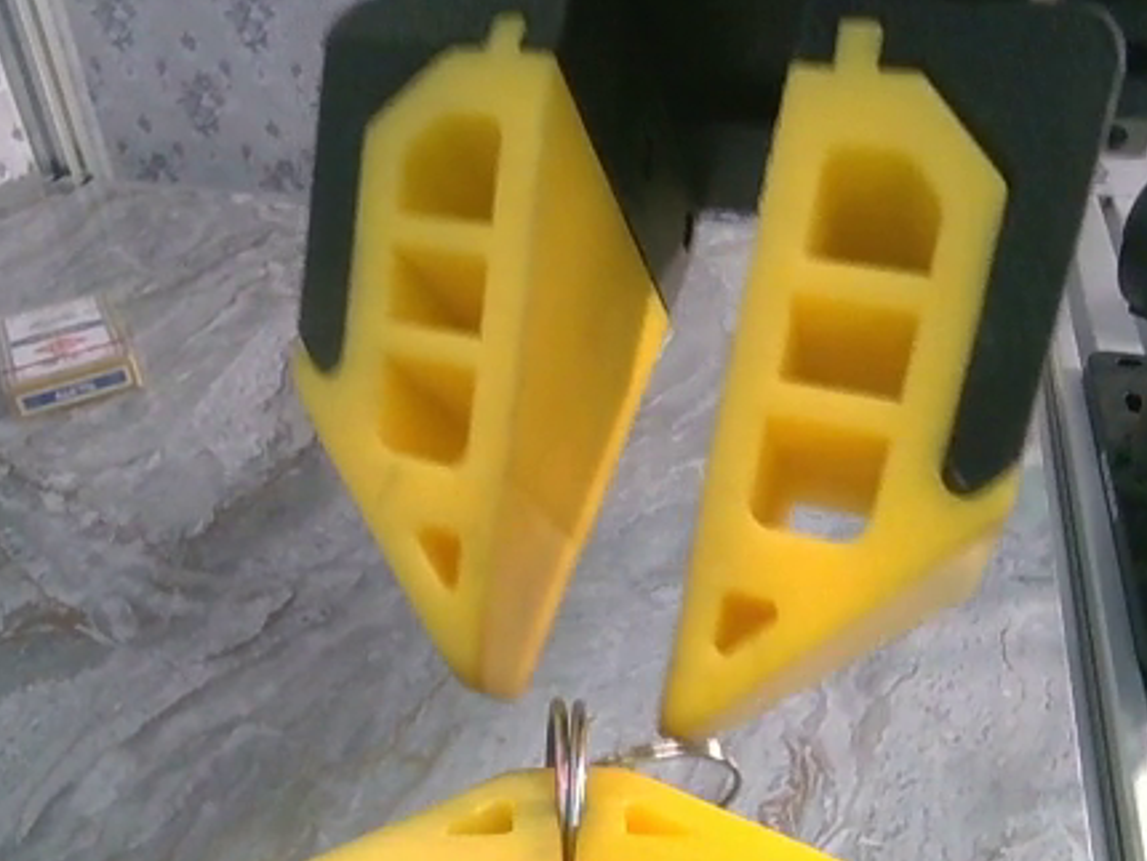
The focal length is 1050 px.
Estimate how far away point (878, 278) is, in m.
0.089
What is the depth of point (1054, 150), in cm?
8.4
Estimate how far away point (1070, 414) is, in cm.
45.6
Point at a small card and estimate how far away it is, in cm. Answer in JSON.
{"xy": [68, 353], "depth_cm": 51.2}
